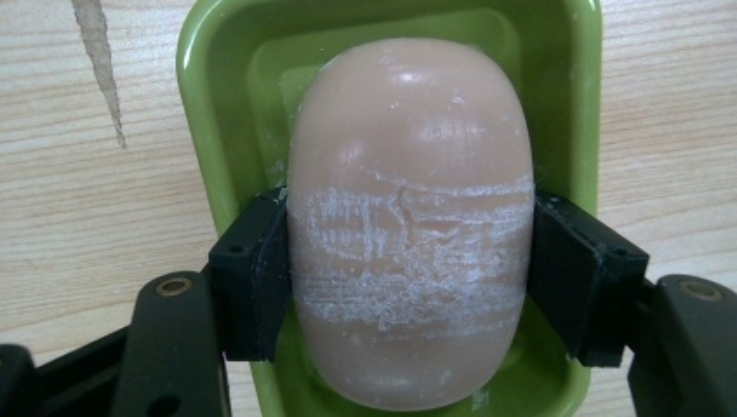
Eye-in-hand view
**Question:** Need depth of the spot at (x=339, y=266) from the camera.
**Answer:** Depth: 2.9 inches.

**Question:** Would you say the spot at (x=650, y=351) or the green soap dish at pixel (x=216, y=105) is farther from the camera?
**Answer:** The green soap dish at pixel (x=216, y=105) is more distant.

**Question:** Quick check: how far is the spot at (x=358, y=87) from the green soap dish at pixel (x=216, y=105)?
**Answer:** 1.5 inches

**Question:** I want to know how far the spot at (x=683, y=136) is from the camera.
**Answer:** It's about 4.7 inches away.

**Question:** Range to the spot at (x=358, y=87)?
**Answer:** Around 2.7 inches.

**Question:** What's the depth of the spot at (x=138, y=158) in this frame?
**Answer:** The camera is 4.8 inches from the spot at (x=138, y=158).

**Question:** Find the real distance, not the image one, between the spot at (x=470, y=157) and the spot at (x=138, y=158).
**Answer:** They're about 4.2 inches apart.

